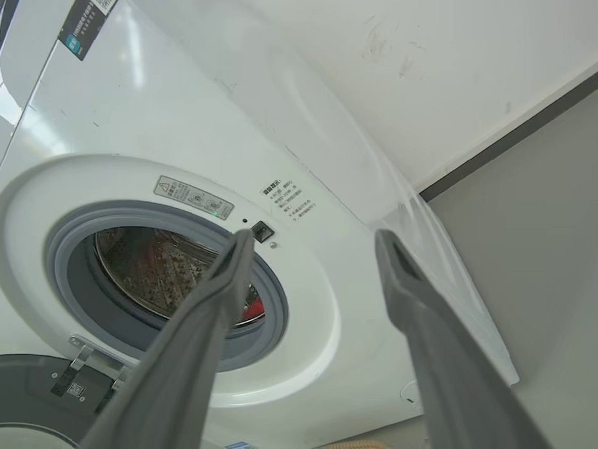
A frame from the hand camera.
Q1. camera to pixel (40,200) longer than camera to pixel (17,295)?
[a] Yes [b] No
A1. [b] No

Q2. Looking at this photo, what's the depth of pixel (542,98)?
[a] 73.9 cm [b] 16.6 cm [c] 35.0 cm
A2. [a] 73.9 cm

Q3. Tell me the distance from the camera to pixel (413,147).
[a] 86.5 cm [b] 182.4 cm [c] 125.6 cm [d] 59.6 cm
A3. [a] 86.5 cm

Q4. I'd like to know the distance between pixel (40,200) and pixel (17,295).
[a] 21.1 cm [b] 39.3 cm [c] 73.2 cm
A4. [a] 21.1 cm

Q5. What's the depth to pixel (445,338)?
[a] 3.9 cm [b] 6.9 cm [c] 2.2 cm [d] 12.2 cm
A5. [b] 6.9 cm

